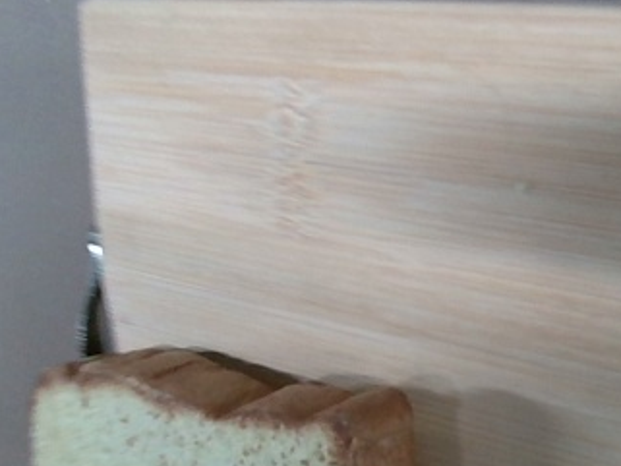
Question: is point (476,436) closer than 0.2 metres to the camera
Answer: Yes

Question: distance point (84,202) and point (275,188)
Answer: My estimate is 84 millimetres.

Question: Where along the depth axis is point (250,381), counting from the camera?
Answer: I'd estimate 189 millimetres.

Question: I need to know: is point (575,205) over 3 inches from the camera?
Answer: Yes

